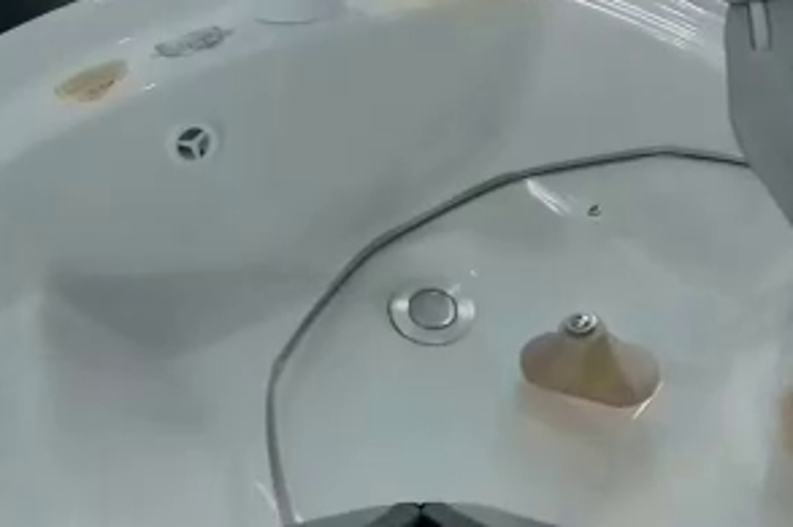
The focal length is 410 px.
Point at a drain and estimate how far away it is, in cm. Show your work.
Location: (428, 312)
Opposite edges: (391, 314), (472, 314)
Apparent span = 472 - 391 = 81 px
True span ≈ 5.6 cm
Depth = focal length · true span / apparent span = 410 · 5.6 / 81 = 28.3 cm
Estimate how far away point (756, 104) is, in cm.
9.5
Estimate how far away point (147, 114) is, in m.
0.159
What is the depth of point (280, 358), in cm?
24.4
